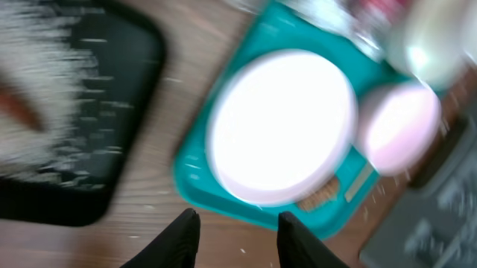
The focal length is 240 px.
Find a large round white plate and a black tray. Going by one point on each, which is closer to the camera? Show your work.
Large round white plate: pixel (280, 131), depth ≈ 29.3 cm
Black tray: pixel (68, 203), depth ≈ 22.5 cm
Compare the depths: 22.5 < 29.3
Closer to the camera: black tray
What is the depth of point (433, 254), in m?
0.393
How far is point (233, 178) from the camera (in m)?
0.289
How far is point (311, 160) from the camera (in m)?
0.330
